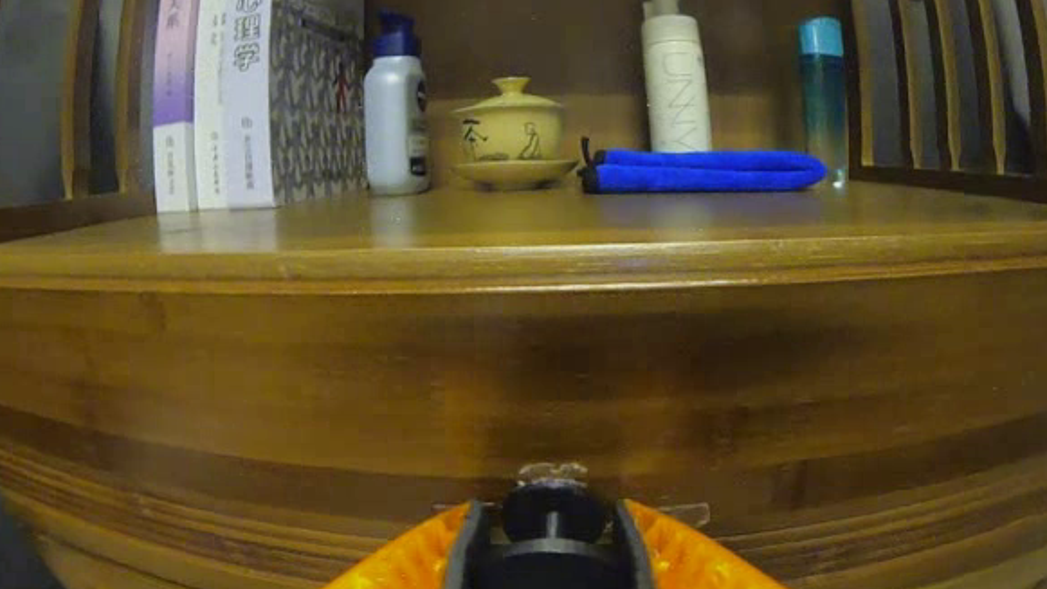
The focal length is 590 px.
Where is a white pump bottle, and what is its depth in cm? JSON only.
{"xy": [674, 65], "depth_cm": 38.5}
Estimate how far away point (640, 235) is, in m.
0.155
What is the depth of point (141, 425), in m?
0.150
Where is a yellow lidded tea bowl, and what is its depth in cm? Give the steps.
Pixel: (510, 130)
Edges: (459, 135), (563, 131)
Apparent span = √((563 - 459)² + (135 - 131)²) = 104 px
True span ≈ 6.7 cm
Depth = focal length · true span / apparent span = 590 · 6.7 / 104 = 38.0 cm
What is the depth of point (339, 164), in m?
0.414
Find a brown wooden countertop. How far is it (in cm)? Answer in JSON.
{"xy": [532, 245], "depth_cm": 14.3}
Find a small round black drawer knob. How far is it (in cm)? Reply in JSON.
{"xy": [552, 580], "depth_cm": 11.1}
